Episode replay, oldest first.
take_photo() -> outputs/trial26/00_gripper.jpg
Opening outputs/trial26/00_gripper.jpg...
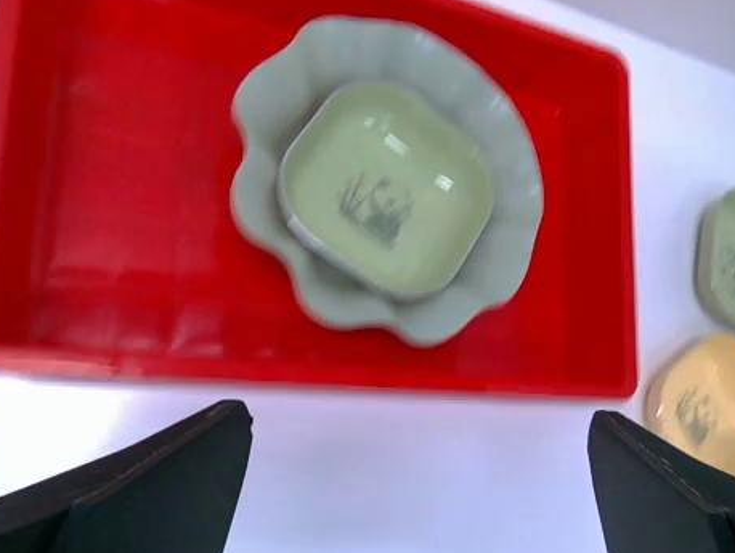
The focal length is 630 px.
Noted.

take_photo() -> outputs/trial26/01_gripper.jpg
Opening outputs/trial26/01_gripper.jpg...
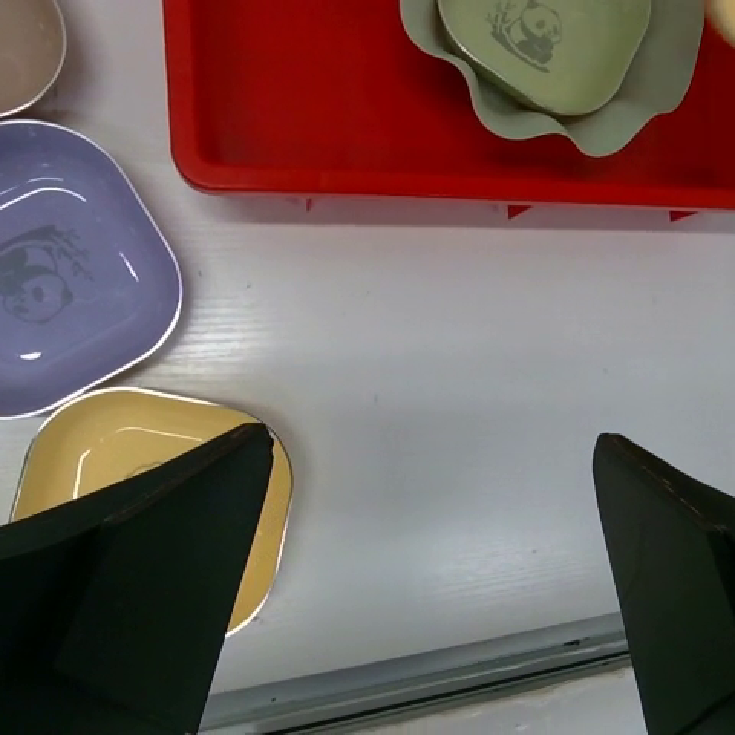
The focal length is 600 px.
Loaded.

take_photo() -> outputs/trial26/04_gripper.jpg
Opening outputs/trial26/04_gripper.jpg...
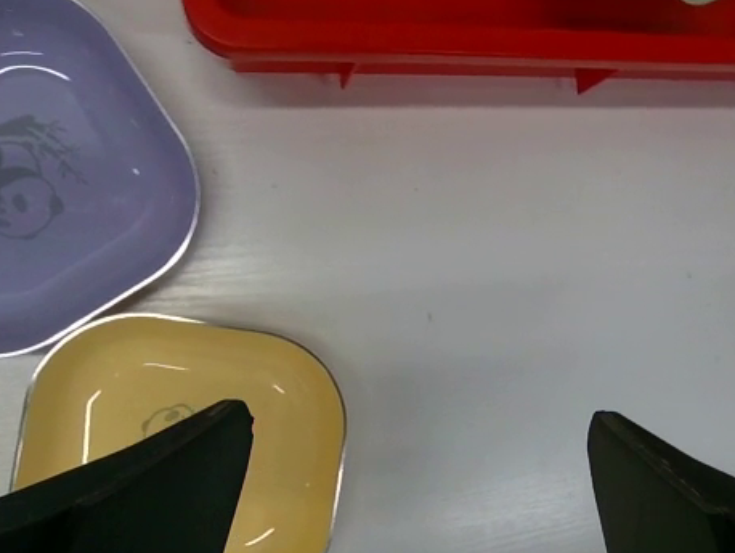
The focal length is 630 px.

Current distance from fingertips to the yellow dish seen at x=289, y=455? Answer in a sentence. Distance is 20.7 centimetres.
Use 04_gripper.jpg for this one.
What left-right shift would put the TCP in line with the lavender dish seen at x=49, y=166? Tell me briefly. Roughly 18.1 centimetres left.
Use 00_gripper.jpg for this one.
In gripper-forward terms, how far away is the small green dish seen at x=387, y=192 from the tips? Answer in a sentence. The small green dish seen at x=387, y=192 is 30.3 centimetres ahead.
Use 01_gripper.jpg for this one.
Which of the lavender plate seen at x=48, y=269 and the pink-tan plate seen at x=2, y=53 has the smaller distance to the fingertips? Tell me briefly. Nearer: the lavender plate
